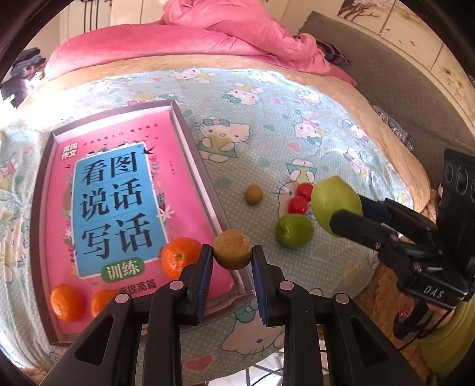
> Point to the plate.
This image doesn't seem to have a plate in it.
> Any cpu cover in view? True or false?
false
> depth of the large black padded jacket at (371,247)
No large black padded jacket in view, so I can't say.
